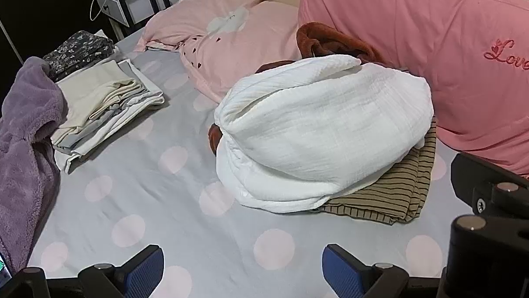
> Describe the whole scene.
A bed with a light grey sheet patterned with pale pink dots holds several cloth items, with pink bedding along the back. A white cloth lies loosely over brown and striped fabric near the middle, while a folded stack and a fuzzy purple item sit at the left. Dark gripper parts with blue pads show along the bottom edge.
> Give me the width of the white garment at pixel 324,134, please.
Roughly 21.7 cm
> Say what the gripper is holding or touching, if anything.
Nothing visible
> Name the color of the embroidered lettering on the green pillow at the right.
The pillow at the right is pink, not green, and its lettering is red.
